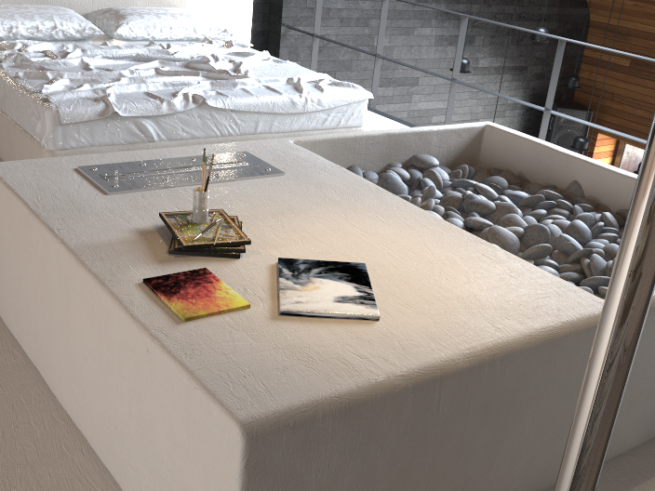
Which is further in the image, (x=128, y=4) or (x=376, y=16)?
(x=376, y=16)

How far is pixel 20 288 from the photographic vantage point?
2828mm

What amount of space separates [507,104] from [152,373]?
891cm

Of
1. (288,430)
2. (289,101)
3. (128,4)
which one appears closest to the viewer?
(288,430)

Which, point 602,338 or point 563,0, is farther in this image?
point 563,0

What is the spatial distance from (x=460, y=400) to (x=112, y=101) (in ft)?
7.91

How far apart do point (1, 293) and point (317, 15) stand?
521 centimetres

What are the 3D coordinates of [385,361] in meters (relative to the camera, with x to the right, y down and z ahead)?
(0.14, 0.28, 1.95)

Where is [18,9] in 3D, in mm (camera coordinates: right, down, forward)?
(-1802, -1371, 4918)

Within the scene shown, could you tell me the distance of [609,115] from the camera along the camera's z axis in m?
10.5

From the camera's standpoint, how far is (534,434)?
231 cm

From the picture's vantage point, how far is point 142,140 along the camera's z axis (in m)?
3.91

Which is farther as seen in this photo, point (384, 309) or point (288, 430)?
point (384, 309)

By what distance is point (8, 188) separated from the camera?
110 inches

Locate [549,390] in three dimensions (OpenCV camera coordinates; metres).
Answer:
(0.62, 0.40, 2.27)

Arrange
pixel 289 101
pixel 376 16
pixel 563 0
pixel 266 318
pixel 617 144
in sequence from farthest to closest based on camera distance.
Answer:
pixel 617 144 → pixel 563 0 → pixel 376 16 → pixel 289 101 → pixel 266 318

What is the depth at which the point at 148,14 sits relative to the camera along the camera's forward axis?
17.6 feet

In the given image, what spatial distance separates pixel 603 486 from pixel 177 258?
1.48 meters

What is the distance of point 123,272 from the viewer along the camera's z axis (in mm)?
2261

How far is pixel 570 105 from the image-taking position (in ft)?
34.2

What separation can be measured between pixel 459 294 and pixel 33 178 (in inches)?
60.7

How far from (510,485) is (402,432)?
59 centimetres

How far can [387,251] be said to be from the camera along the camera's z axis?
2600mm
